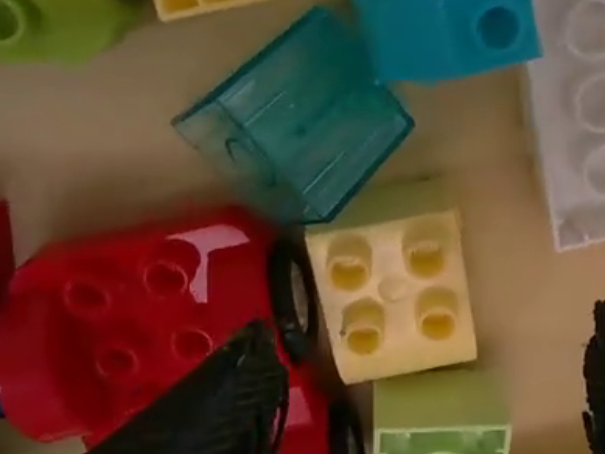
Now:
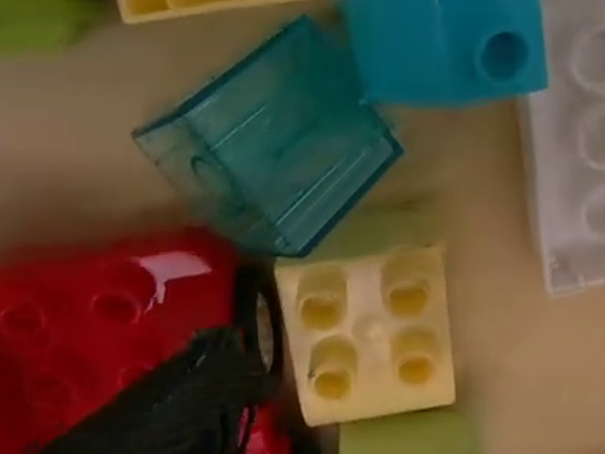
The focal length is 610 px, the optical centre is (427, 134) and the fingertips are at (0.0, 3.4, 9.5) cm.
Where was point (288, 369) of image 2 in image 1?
[322, 332]
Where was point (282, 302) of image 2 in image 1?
[313, 267]
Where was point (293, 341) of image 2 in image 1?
[325, 302]
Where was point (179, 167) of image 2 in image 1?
[215, 149]
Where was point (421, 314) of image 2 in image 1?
[440, 275]
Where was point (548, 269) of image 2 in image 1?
[556, 230]
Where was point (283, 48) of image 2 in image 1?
[301, 36]
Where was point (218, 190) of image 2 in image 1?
[251, 168]
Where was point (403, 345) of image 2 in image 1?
[426, 304]
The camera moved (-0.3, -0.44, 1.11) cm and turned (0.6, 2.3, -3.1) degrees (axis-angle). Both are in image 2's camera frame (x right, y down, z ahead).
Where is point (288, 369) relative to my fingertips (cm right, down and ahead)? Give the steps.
Match in image 1: (322, 332)
Lens distortion: small
Without the rotation = (322, 332) rotated by (-0.6, -2.3, 3.1) degrees = (285, 334)
Disparity in y = 334 - 369 = -35 px
Pixels from centre = 334 - 134 = 200 px
Depth = (focal length · move down - pixels from centre · move ahead) / disparity = (610 · (-0.44) - 200 · 1.11) / (-35) = (-268.4 - 222) / (-35) = -490.4 / (-35) = 14.0 cm
Right of the camera = (x - centre x) · depth / focal length = (288 - 427) · 14.0 / 610 = -3.2 cm
Down from the camera = (y - centre y) · depth / focal length = (369 - 134) · 14.0 / 610 = 5.4 cm
Offset = (right, down, depth) - fingertips = (-3.2, 5.4, 14.0) - (0.0, 3.4, 9.5) = (-3.2, 2.0, 4.5) cm
Between the fingers? no
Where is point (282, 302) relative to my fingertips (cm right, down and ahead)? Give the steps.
Match in image 1: (313, 267)
Lens distortion: small
Without the rotation = (313, 267) rotated by (-0.6, -2.3, 3.1) degrees = (280, 268)
Disparity in y = 268 - 302 = -34 px
Pixels from centre = 268 - 134 = 134 px
Depth = (focal length · move down - pixels from centre · move ahead) / disparity = (610 · (-0.44) - 134 · 1.11) / (-34) = (-268.4 - 148.74) / (-34) = -417.14 / (-34) = 12.3 cm
Right of the camera = (x - centre x) · depth / focal length = (282 - 427) · 12.3 / 610 = -2.9 cm
Down from the camera = (y - centre y) · depth / focal length = (302 - 134) · 12.3 / 610 = 3.4 cm
Offset = (right, down, depth) - fingertips = (-2.9, 3.4, 12.3) - (0.0, 3.4, 9.5) = (-2.9, 0.0, 2.8) cm
Between the fingers? no
